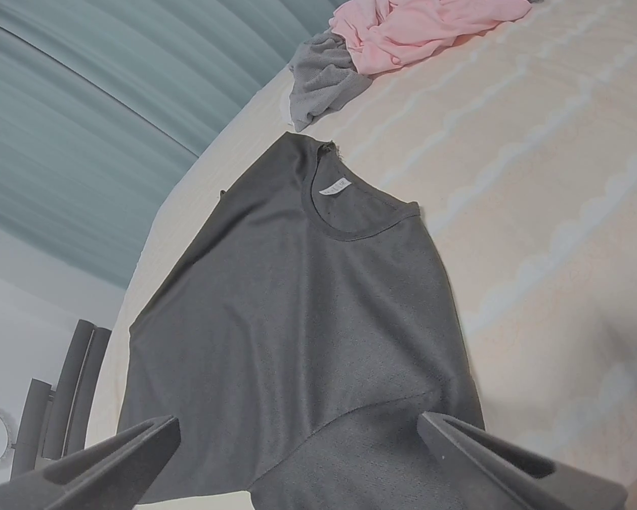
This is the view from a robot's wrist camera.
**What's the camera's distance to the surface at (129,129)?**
52.6 inches

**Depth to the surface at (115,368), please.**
22.3 inches

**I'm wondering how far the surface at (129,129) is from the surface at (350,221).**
70.7 inches

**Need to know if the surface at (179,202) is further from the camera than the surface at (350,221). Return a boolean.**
True

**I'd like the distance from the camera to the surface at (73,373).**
55.3 inches

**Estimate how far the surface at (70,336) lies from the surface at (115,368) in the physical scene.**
76.6 inches

